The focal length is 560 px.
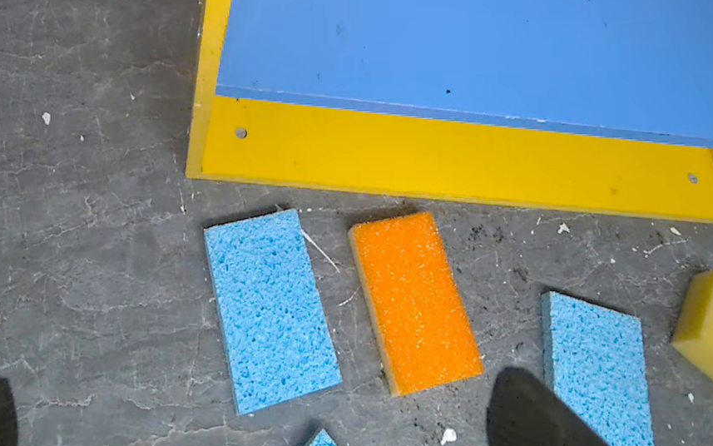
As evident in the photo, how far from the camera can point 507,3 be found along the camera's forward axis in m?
0.407

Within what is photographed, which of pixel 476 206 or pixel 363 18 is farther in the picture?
pixel 476 206

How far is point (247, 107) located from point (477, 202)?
21.5 cm

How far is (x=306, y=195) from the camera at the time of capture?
471mm

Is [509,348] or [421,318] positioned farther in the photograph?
[509,348]

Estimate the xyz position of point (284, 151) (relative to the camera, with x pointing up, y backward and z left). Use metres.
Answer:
(0.057, -0.464, 0.062)

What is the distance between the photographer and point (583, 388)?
19.06 inches

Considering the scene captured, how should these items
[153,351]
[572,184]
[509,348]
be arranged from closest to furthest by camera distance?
[153,351], [509,348], [572,184]

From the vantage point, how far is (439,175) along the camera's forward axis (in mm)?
505

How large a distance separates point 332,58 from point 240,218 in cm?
15.8

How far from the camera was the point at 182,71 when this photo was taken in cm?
46.5

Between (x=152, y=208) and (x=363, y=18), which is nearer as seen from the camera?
(x=363, y=18)

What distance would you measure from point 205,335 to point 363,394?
0.121 m

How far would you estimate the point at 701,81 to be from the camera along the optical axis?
0.438 m

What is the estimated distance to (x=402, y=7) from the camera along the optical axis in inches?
14.84

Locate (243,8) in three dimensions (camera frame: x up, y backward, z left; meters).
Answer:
(0.129, -0.337, 0.073)

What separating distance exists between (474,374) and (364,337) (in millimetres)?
79

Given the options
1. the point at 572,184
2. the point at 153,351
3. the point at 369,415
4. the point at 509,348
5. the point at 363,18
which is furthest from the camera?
the point at 572,184

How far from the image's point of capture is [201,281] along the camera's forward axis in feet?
1.389

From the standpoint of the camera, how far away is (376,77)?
1.161 feet

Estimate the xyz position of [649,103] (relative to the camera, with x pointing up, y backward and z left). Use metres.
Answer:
(0.081, -0.416, -0.195)

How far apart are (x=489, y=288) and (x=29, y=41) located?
1.431 feet

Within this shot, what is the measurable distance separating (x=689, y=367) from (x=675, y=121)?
0.691ft
